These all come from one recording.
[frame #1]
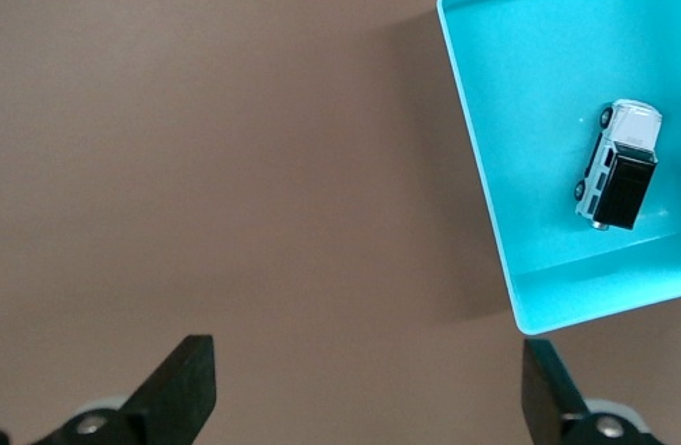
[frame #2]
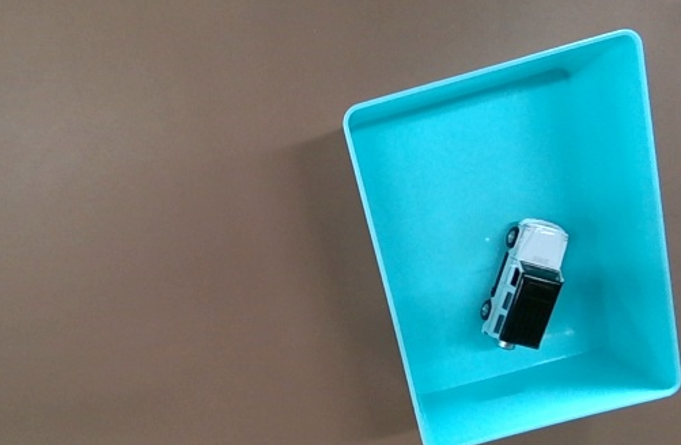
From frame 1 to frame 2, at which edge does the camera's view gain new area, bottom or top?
top
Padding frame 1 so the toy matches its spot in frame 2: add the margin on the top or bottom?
top
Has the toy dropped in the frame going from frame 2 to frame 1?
no
